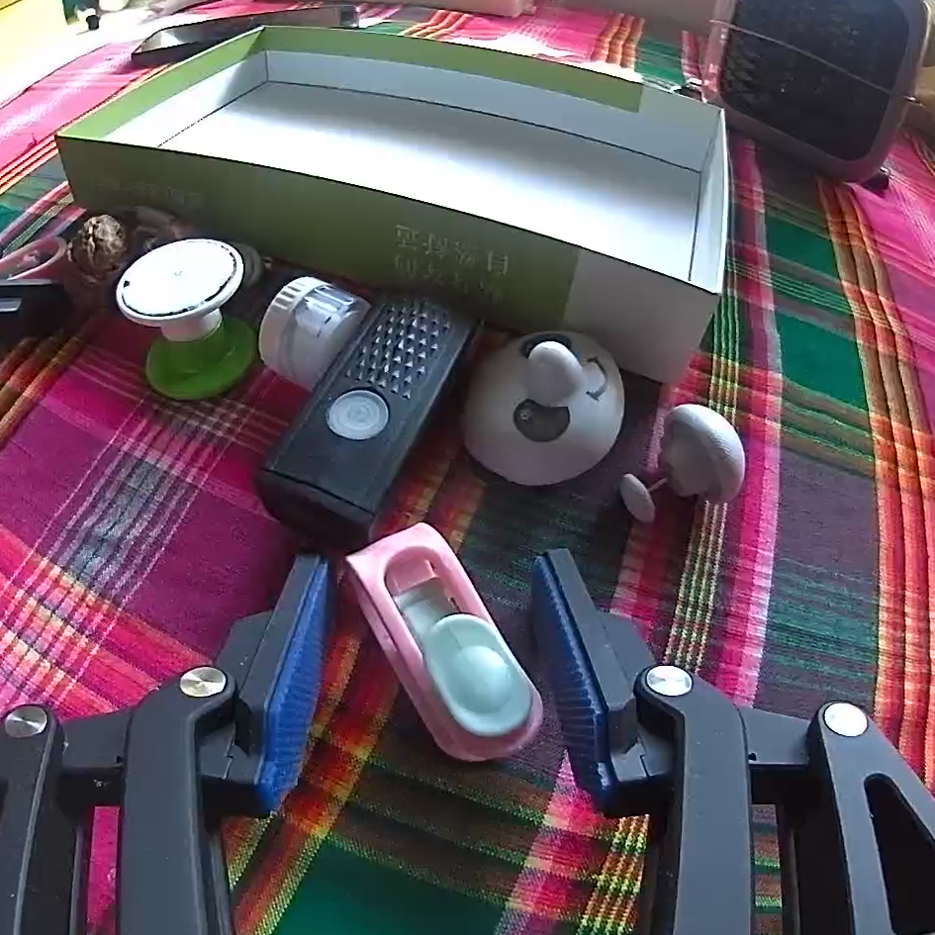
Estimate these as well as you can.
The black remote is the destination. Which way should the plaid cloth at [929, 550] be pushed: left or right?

Left

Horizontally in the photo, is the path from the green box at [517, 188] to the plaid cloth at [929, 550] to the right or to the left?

Right

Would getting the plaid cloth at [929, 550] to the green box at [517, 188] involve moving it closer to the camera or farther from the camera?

Farther

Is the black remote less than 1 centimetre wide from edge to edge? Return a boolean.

False

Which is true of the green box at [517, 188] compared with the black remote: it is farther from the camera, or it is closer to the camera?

Farther

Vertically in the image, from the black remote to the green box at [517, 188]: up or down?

Up

